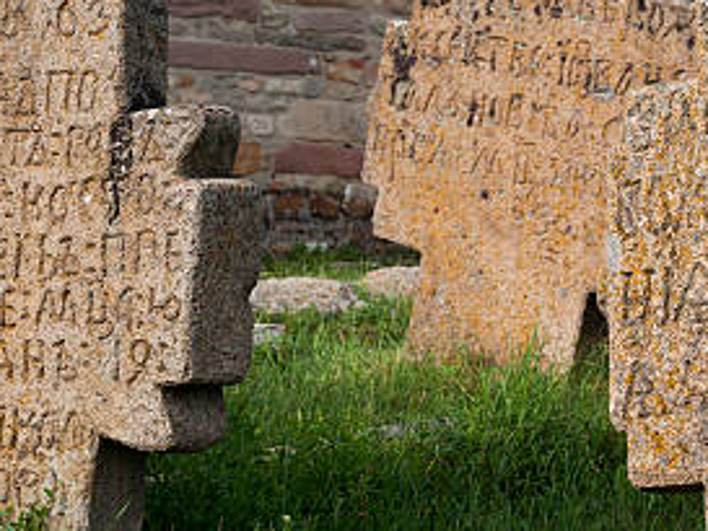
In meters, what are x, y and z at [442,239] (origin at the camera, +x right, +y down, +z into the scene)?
(0.35, -0.10, 5.97)

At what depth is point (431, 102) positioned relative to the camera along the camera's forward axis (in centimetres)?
604

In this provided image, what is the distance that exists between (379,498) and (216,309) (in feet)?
3.11

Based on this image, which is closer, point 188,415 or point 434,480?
point 188,415

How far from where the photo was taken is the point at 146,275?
3.57 meters

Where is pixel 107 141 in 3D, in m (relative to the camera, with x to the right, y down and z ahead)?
(-0.60, -0.30, 3.74)

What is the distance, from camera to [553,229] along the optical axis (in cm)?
572

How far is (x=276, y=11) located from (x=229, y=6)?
0.32 m

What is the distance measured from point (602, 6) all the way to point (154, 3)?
7.95 ft

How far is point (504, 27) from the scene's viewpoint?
19.5 ft

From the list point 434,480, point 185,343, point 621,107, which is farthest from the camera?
point 621,107

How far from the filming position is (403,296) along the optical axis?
24.1ft

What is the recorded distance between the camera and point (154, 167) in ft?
11.9

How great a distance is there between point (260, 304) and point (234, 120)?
3462 millimetres

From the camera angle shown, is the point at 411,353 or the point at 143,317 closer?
the point at 143,317

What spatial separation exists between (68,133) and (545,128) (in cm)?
245

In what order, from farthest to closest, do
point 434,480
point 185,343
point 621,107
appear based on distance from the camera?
1. point 621,107
2. point 434,480
3. point 185,343

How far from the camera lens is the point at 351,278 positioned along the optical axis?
8.70 metres

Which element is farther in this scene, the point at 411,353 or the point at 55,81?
the point at 411,353

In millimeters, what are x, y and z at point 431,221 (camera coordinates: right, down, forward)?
(312, -177, 6000)

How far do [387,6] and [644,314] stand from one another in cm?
721

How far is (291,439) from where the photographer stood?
452 centimetres

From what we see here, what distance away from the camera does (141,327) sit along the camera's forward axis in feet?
11.7
